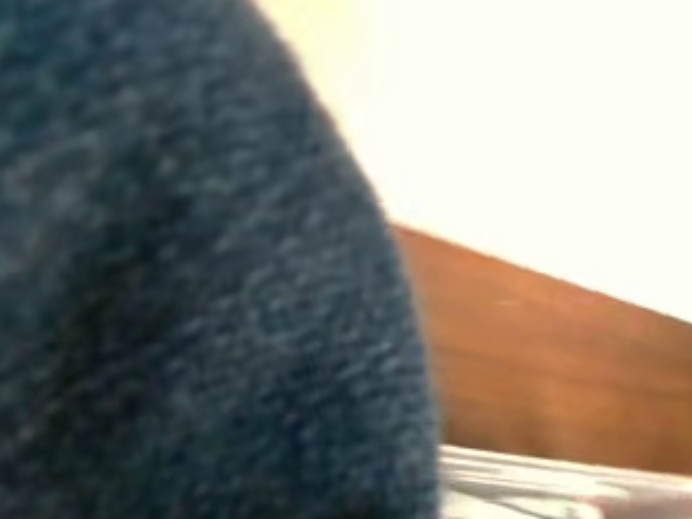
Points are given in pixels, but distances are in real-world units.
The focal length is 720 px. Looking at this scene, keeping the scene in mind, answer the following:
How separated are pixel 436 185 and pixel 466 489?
0.252m

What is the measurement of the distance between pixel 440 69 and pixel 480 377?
1.038 ft

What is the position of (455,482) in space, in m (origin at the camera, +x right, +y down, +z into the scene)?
(0.070, 0.144, 0.465)

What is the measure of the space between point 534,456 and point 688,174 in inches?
11.32

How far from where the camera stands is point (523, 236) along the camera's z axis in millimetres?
707

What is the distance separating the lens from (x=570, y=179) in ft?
1.950

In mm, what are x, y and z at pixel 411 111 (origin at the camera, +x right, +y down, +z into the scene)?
(46, -104, 504)

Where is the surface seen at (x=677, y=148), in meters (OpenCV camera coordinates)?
(0.251, -0.084, 0.549)

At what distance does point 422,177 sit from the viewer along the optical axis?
596 mm

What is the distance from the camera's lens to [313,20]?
16.29 inches

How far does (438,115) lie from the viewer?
507 millimetres

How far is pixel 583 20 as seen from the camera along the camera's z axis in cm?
41.5

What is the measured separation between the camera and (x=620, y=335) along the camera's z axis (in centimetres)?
83.0

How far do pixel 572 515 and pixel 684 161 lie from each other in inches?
11.25

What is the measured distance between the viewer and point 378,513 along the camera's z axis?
7.0 cm

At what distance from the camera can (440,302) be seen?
66.1cm
